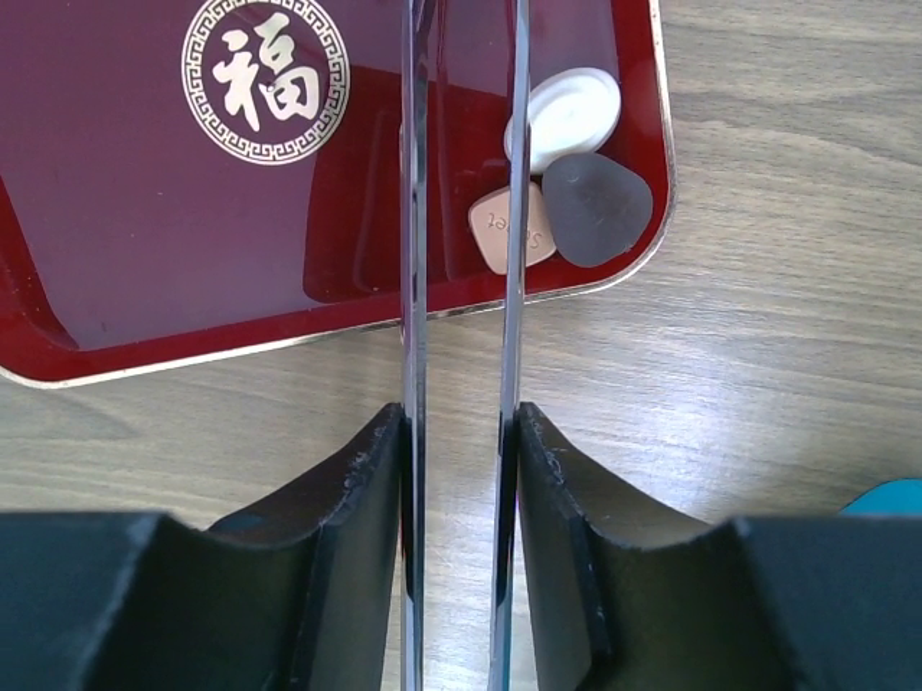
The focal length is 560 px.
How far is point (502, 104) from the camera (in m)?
0.177
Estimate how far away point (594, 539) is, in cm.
6.5
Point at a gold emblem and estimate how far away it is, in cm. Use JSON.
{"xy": [264, 61], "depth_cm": 17.8}
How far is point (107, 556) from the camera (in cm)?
3.3
